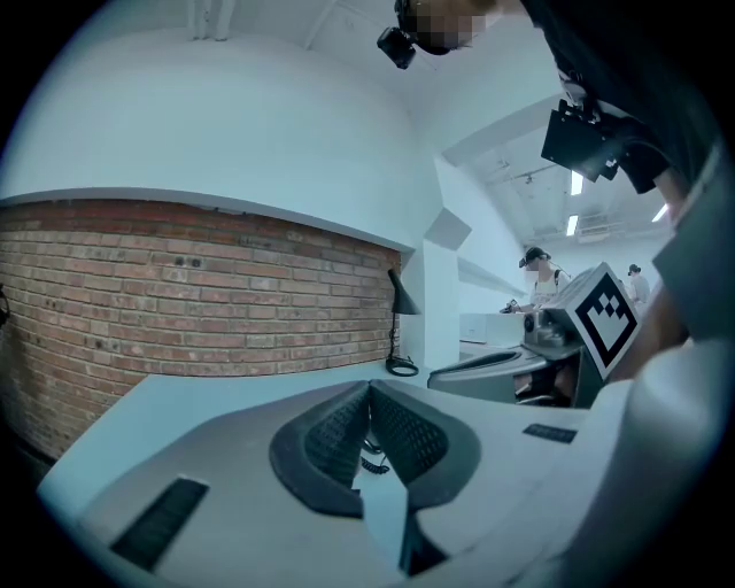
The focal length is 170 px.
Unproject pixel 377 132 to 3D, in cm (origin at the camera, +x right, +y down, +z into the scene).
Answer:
(7.8, -103.1, 88.3)

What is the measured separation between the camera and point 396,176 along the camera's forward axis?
3.080 ft

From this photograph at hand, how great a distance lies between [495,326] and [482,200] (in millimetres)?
1689

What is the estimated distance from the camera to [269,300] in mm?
664

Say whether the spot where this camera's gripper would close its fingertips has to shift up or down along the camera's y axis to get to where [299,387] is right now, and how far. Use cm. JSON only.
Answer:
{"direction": "down", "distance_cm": 29.7}

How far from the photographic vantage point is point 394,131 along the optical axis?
38.64 inches

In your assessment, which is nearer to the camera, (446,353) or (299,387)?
(299,387)

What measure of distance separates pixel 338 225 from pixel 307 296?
1.139 ft

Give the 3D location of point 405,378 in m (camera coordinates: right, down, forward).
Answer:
(0.178, 0.378, 0.702)

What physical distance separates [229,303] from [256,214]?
0.393 metres

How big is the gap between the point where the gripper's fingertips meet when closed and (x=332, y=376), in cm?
68.3

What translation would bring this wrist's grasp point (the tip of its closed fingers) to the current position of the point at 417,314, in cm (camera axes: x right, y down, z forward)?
(23.1, 4.8, 66.2)

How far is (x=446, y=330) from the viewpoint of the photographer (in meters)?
1.024

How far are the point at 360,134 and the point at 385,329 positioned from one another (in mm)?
1162

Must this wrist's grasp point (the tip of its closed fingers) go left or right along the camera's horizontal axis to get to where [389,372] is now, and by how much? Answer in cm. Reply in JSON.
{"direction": "right", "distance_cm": 10.8}

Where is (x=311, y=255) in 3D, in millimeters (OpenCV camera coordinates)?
(-249, -171, 782)

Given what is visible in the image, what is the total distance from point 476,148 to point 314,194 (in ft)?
3.744

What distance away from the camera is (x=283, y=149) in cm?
57.3

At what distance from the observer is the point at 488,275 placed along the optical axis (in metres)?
1.722

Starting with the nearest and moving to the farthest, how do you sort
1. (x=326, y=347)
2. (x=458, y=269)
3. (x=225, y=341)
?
1. (x=225, y=341)
2. (x=326, y=347)
3. (x=458, y=269)

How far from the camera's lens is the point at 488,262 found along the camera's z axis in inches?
65.51

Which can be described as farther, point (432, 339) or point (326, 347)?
point (432, 339)

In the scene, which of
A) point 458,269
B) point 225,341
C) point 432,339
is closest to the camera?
point 225,341

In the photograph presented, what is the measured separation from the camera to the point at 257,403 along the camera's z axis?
41.9 cm

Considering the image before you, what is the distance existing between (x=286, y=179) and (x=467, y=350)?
5.385ft

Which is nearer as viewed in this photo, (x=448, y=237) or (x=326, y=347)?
(x=326, y=347)

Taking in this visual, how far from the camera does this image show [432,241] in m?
1.010
